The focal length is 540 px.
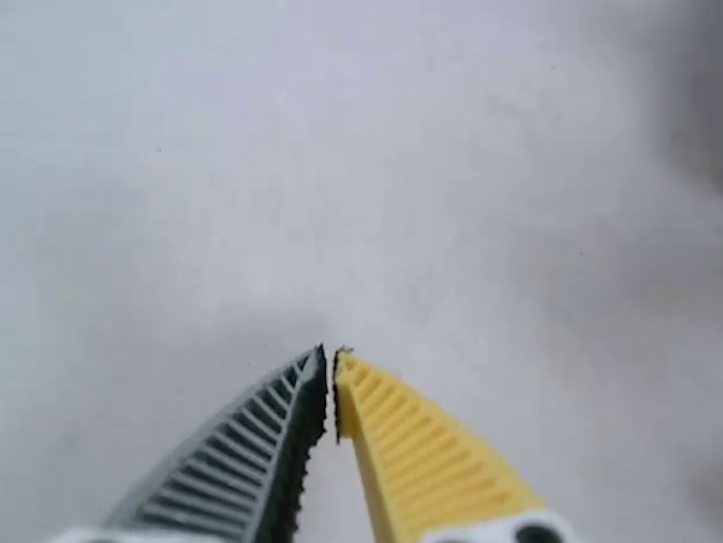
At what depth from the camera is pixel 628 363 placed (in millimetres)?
157

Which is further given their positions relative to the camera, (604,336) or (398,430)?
(604,336)

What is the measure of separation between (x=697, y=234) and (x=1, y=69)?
285mm

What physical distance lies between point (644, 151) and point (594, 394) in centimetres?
8.3

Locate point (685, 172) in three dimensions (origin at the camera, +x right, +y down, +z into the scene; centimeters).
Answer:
(10.4, -3.2, 17.5)

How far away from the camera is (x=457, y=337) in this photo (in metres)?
0.17

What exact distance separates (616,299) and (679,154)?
55mm

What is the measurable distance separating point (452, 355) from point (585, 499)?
2.02 inches

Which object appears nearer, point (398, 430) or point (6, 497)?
point (398, 430)

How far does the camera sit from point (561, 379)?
0.518ft

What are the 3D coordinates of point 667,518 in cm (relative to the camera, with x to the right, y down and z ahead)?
(8.0, 6.4, 14.2)

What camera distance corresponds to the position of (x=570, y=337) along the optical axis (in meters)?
0.16

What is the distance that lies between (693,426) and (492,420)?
0.05 meters

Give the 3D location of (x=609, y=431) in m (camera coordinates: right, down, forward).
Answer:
(0.069, 0.044, 0.152)

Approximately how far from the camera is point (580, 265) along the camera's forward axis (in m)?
0.17

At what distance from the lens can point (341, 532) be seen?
0.15 meters

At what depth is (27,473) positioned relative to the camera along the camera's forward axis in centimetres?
16.5

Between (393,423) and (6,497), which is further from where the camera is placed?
(6,497)

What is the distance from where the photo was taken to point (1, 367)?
0.18 m

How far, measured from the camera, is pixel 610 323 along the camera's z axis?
6.36 inches

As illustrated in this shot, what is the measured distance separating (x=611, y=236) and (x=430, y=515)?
12.1 cm
